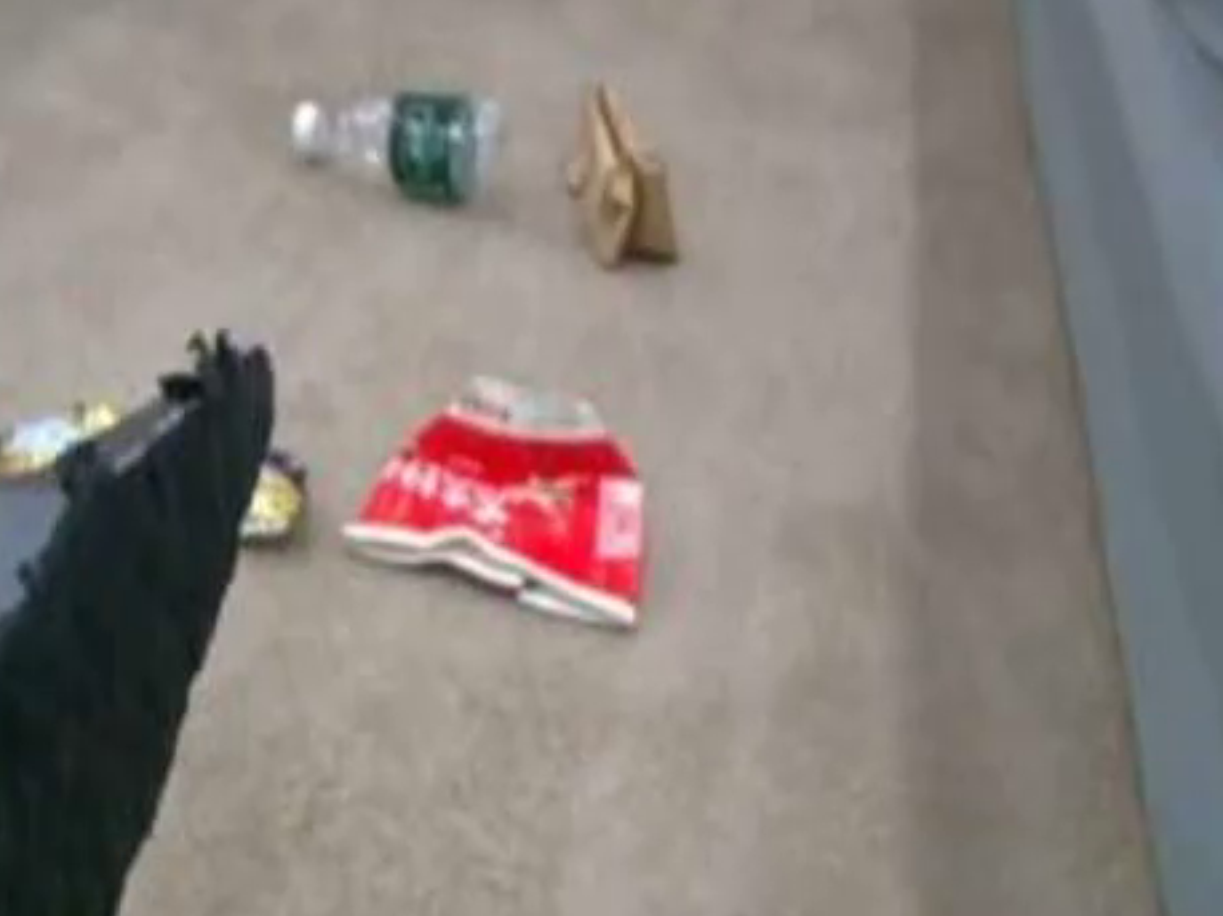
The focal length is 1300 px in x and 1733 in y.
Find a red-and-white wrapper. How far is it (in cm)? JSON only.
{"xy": [514, 490], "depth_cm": 75.2}
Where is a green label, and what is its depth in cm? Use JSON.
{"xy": [433, 121], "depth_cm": 102.6}
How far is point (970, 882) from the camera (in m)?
0.619
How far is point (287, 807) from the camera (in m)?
0.600
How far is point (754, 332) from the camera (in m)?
0.971
